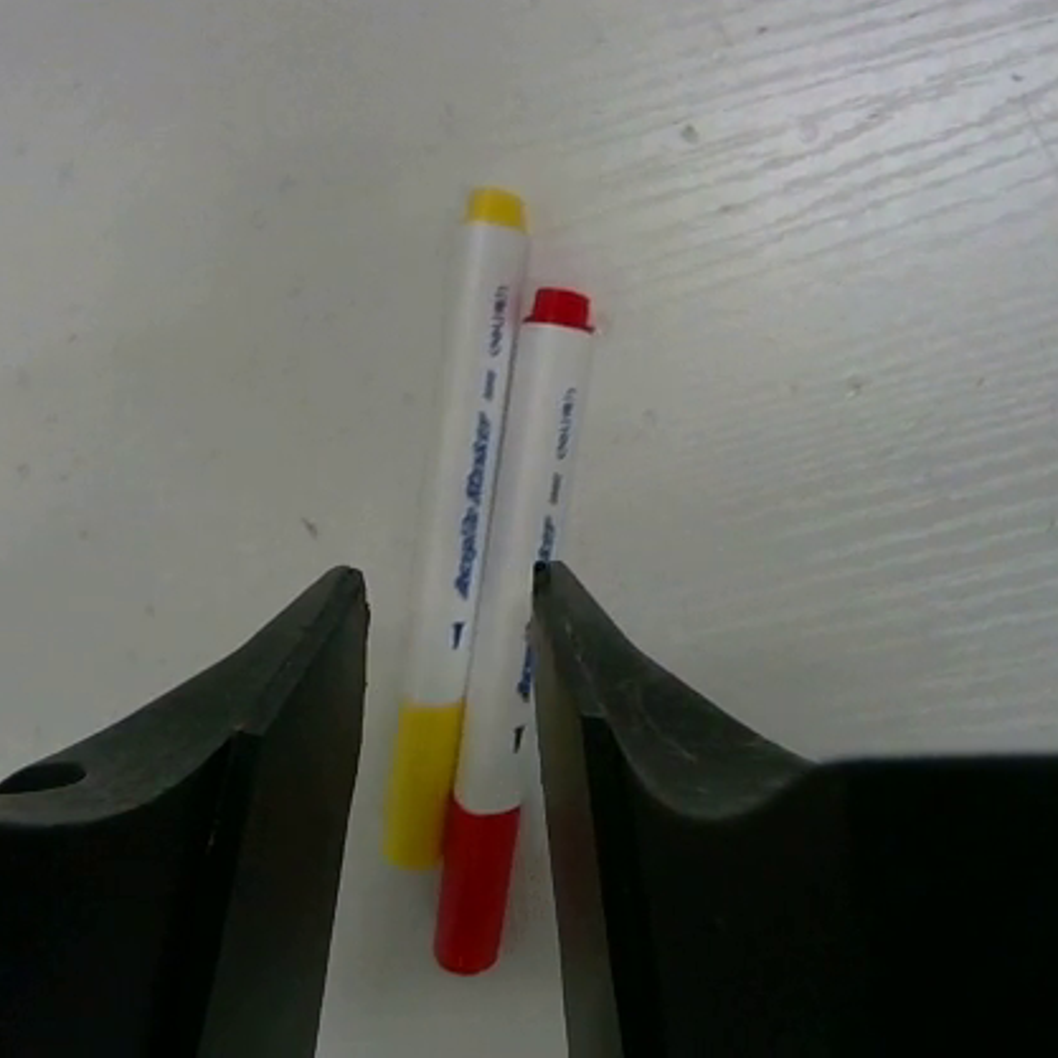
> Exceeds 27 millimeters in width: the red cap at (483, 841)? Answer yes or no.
No.
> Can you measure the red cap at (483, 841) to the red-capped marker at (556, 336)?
About 90 millimeters, straight-line.
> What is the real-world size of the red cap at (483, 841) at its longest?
Roughly 29 millimeters.
